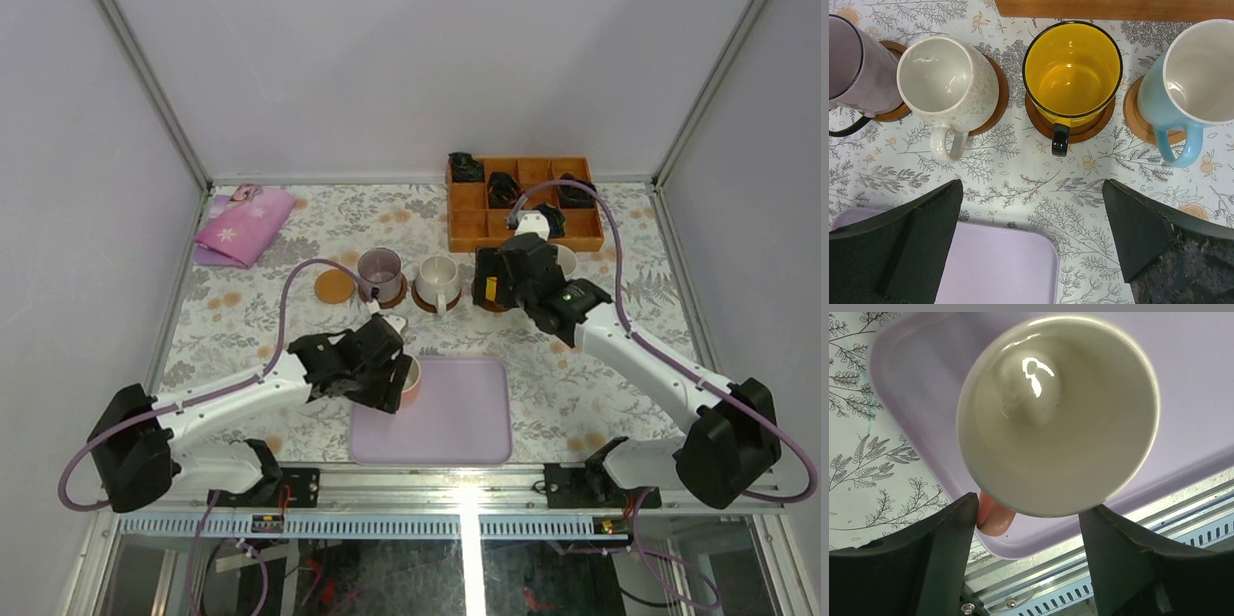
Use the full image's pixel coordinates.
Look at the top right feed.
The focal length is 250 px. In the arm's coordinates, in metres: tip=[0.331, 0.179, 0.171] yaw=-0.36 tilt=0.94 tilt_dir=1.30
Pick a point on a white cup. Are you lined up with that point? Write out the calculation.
White cup: at (946, 79)
Spot straight below the gripper: (1050, 177)
Error right in the image ≈ -0.124 m
Error up in the image ≈ 0.120 m
Image right, in the arm's axes = (cos(yaw), sin(yaw)) = (cos(-0.36), sin(-0.36)) = (0.936, -0.352)
Image up, in the arm's axes = (-sin(yaw), cos(yaw)) = (0.352, 0.936)
Move = error right · image right + error up · image up = -0.124 · (0.936, -0.352) + 0.120 · (0.352, 0.936) = (-0.074, 0.156) m
New position = tip + move = (0.331, 0.179) + (-0.074, 0.156) = (0.257, 0.335) m
Length of the move = √((-0.074)² + 0.156²) = 0.173 m
Lined up (within 0.02 m)? 0.173 ≥ 0.02, so no
